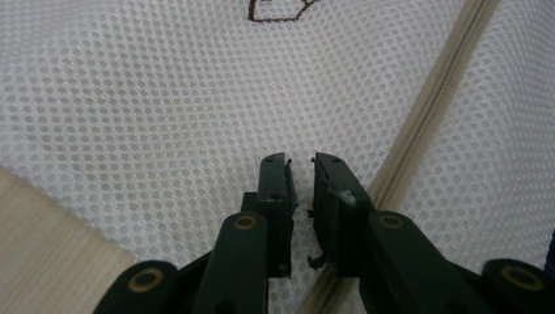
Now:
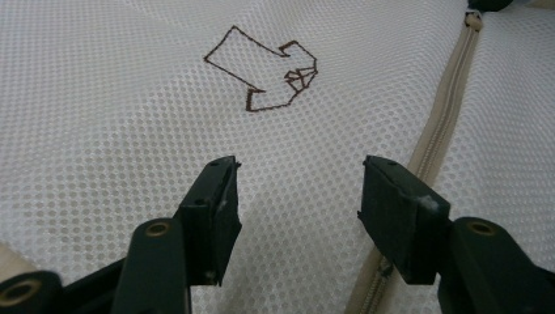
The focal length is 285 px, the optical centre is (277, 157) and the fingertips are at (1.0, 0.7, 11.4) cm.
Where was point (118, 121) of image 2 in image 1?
[98, 17]
